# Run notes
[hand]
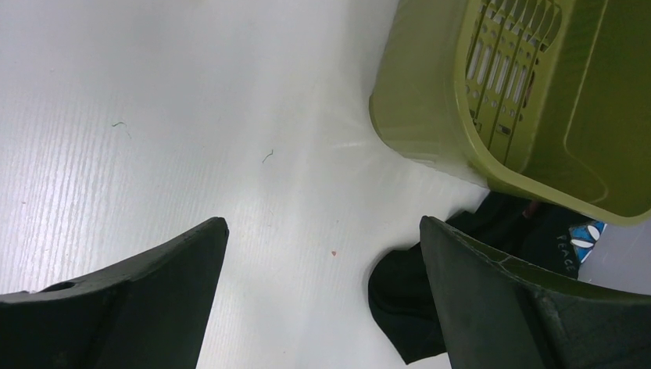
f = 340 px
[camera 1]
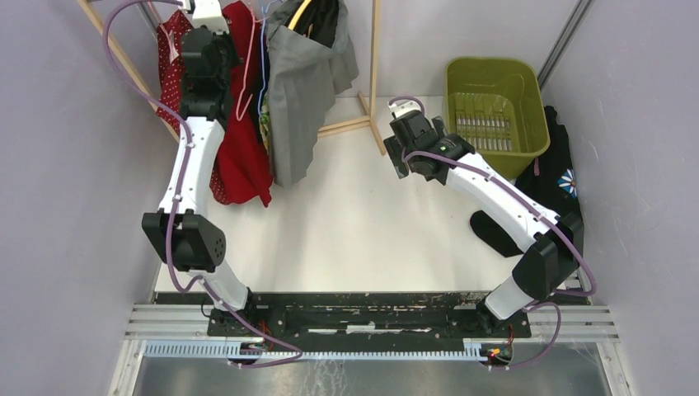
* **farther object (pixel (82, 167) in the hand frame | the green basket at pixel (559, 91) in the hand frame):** the green basket at pixel (559, 91) in the hand frame
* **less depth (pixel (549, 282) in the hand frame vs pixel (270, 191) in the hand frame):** pixel (549, 282) in the hand frame
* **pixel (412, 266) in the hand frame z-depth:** 40.2 cm
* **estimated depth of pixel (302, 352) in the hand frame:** 38.2 cm
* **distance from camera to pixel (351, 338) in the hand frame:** 40.2 cm
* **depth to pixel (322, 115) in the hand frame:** 36.2 cm
